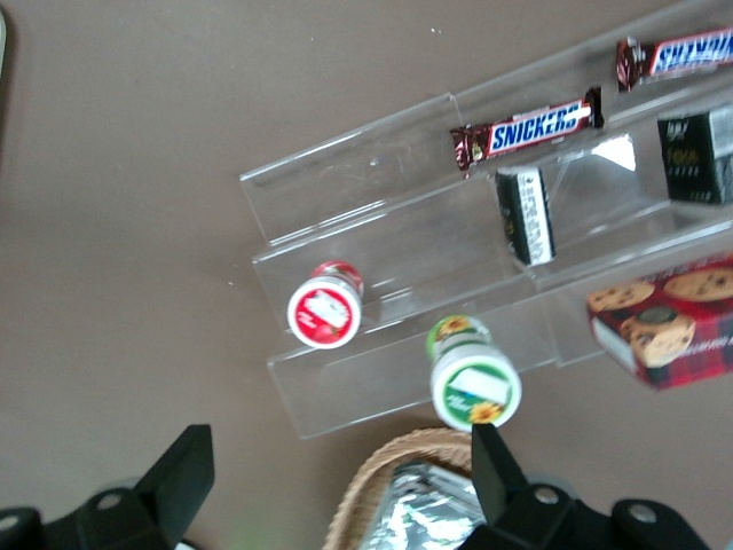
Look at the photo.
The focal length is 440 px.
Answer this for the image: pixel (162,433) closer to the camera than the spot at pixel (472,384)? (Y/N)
N
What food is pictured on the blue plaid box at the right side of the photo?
Cookies, but the box is red plaid
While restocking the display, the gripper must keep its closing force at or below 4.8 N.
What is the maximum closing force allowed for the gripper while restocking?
4.8 N
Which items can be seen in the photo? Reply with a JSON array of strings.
["clear tiered stand", "Snickers bars", "small black boxes", "red plaid cookie box", "container with red lid label", "container with green lid label", "woven basket", "shiny silver package", "black gripper jaws"]
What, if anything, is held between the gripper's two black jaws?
Nothing
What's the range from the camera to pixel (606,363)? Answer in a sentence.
Pixel (606,363) is at a depth of 517 millimetres.
